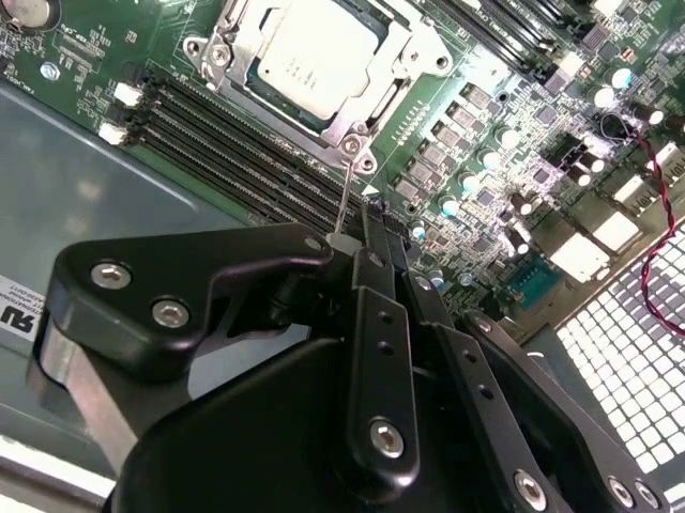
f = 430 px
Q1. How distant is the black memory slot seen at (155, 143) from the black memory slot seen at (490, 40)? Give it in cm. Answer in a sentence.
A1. The black memory slot seen at (490, 40) and the black memory slot seen at (155, 143) sit about 16.0 centimeters from each other.

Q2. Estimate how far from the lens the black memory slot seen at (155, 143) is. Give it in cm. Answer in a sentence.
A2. The photo places the black memory slot seen at (155, 143) at a depth of 20.4 centimeters.

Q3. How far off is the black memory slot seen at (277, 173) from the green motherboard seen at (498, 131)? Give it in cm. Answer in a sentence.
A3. The real-world distance between the green motherboard seen at (498, 131) and the black memory slot seen at (277, 173) is approximately 10.6 centimeters.

